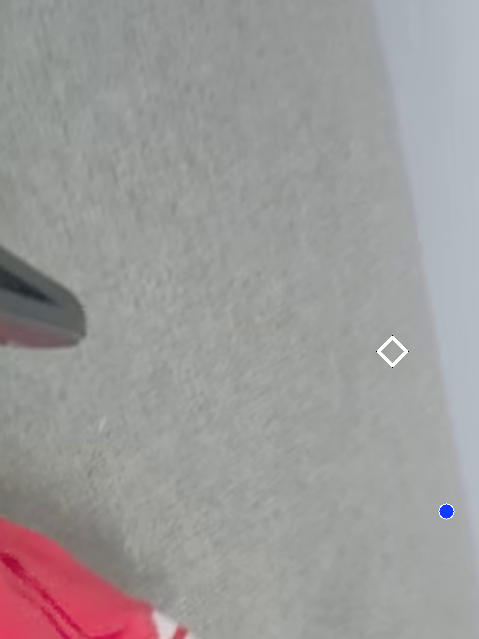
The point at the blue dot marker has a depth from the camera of 38 cm.
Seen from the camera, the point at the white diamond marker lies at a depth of 36 cm.
